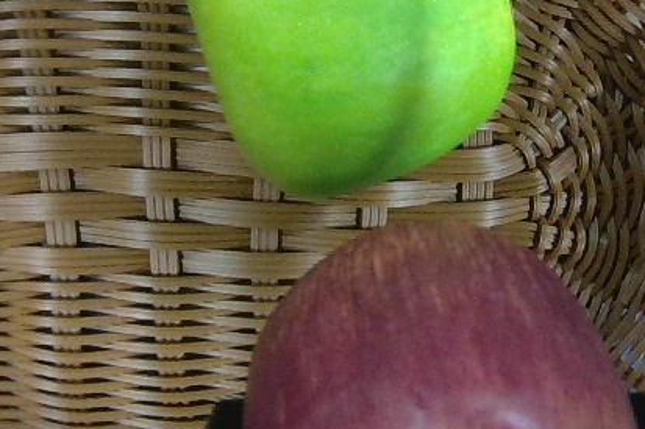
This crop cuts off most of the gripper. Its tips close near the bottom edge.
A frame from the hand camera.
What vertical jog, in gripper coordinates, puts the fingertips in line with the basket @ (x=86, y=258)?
2.1 cm up.
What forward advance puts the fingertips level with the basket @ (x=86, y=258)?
6.8 cm.
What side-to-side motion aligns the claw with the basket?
10.2 cm to the left.
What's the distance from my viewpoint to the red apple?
12.4 cm.
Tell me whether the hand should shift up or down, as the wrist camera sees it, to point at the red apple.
Up.
